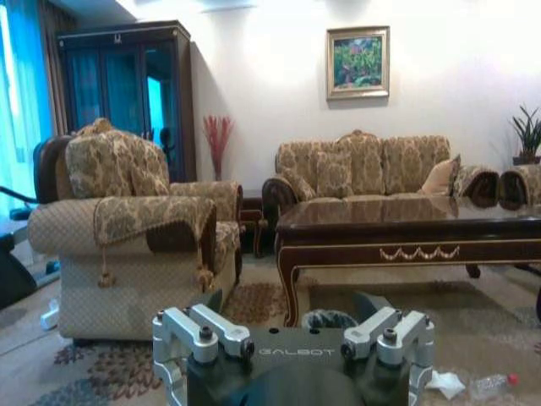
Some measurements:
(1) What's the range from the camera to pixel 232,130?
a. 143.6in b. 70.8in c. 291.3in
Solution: a. 143.6in
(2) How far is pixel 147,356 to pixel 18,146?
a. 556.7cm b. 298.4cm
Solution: b. 298.4cm
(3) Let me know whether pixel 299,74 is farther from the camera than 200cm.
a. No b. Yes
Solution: b. Yes
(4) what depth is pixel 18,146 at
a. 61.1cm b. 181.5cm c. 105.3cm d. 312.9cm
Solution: d. 312.9cm
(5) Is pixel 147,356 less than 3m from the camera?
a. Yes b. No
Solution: a. Yes
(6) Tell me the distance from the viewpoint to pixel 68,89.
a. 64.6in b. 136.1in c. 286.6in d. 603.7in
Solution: b. 136.1in
